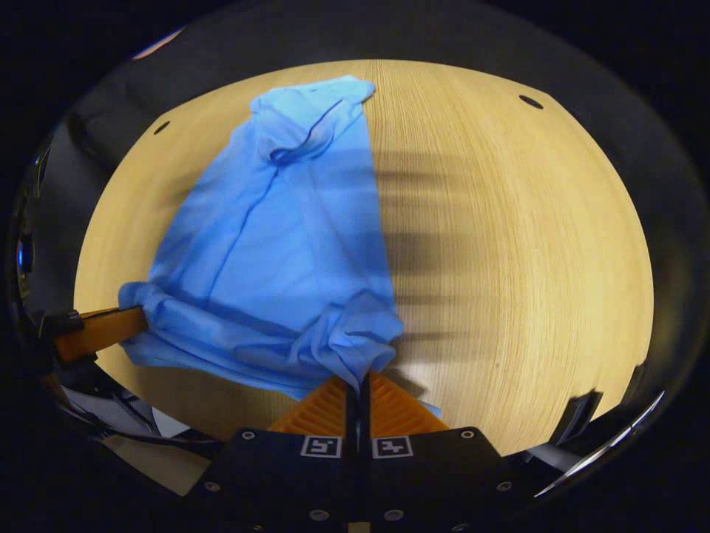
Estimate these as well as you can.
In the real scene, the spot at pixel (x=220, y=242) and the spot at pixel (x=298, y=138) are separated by 5.5 in, point to point.
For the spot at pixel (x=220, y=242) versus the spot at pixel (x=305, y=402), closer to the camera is the spot at pixel (x=305, y=402).
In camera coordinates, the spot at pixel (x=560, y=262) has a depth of 6.5 in.
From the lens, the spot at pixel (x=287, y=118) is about 8.8 in away.
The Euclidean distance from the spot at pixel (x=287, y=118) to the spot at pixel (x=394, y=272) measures 9.4 in.
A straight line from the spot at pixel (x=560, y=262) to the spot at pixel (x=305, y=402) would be 9.7 in long.
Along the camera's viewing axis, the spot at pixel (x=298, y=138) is 8.0 in out.
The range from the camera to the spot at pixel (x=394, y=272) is 7.1 in.
